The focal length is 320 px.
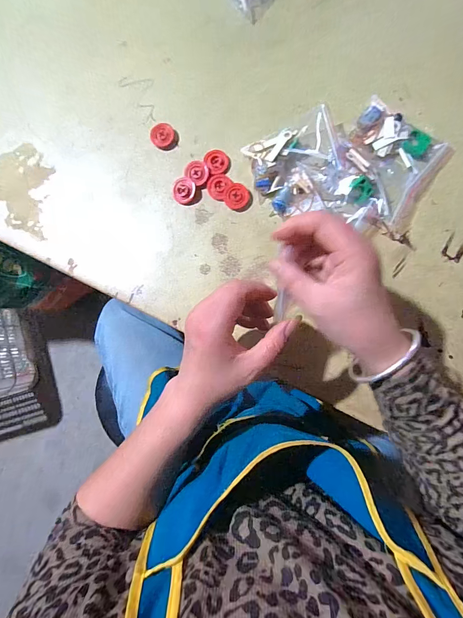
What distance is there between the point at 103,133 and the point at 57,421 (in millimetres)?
1144

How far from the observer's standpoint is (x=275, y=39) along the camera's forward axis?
1.391ft

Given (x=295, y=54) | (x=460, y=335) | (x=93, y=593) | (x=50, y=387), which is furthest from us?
(x=50, y=387)

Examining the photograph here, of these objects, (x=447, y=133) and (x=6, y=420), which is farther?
(x=6, y=420)

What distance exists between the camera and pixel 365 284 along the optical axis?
24.7cm

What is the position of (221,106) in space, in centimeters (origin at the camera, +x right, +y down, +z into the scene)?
(-1.4, -27.6, 43.2)

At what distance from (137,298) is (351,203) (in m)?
0.296

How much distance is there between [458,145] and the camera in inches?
15.04

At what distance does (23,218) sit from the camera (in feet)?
1.502

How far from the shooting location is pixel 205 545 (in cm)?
23.5

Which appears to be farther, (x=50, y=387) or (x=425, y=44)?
(x=50, y=387)

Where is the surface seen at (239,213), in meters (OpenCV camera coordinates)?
(0.010, -0.124, 0.412)

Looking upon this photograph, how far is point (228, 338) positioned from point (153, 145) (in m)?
0.312

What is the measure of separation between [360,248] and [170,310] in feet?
0.832

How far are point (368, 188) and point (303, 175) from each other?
0.078 meters

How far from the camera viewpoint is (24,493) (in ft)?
3.926

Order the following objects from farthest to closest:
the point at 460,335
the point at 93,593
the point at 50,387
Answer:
the point at 50,387, the point at 460,335, the point at 93,593

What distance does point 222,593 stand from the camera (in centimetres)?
20.2

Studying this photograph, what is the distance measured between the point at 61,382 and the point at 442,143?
132.7 cm

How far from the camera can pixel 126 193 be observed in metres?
0.439

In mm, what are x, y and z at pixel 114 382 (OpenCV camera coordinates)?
(-217, 136, 589)

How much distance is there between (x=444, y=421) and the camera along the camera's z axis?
274 millimetres

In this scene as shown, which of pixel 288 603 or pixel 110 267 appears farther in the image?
pixel 110 267
